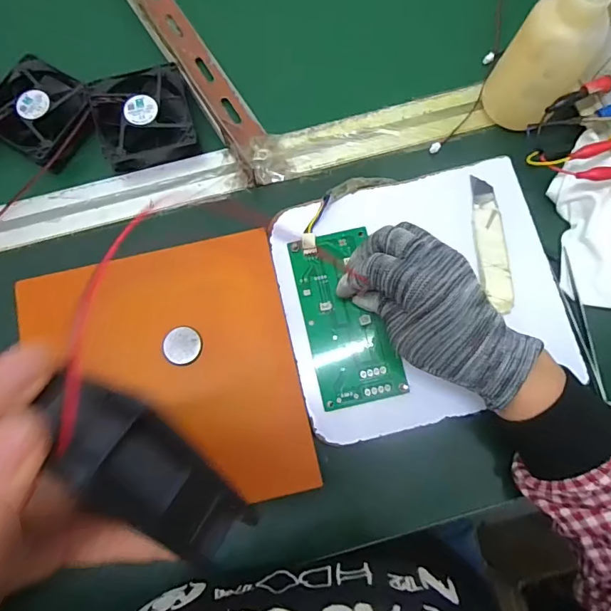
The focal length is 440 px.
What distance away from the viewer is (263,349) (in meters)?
0.338

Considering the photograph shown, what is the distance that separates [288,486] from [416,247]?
18.7 cm

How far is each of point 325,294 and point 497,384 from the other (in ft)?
0.451

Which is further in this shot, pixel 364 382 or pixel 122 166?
pixel 122 166

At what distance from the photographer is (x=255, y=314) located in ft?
1.122

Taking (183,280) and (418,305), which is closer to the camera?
(418,305)

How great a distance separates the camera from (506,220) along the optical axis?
449 mm

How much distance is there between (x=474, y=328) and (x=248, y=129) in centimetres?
26.2

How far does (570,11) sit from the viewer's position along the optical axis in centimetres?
30.1

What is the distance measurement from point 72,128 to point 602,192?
446mm

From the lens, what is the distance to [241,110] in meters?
0.401

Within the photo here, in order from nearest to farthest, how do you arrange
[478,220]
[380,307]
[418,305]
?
[418,305] → [380,307] → [478,220]

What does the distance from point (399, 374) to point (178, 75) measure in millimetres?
319

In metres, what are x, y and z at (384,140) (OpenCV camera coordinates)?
(0.071, -0.148, 0.397)

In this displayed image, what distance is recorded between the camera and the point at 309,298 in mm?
346

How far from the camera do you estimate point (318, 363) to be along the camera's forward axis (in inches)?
13.29

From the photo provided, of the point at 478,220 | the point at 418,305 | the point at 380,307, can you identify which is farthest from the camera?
the point at 478,220

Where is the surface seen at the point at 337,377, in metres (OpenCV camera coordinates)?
(0.024, 0.054, 0.334)

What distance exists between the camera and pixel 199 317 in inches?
13.29

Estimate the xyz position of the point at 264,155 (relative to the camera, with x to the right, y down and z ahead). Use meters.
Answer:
(-0.035, -0.130, 0.382)

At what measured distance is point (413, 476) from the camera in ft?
1.182

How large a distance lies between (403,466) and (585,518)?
127 mm

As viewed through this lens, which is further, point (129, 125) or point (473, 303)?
point (129, 125)
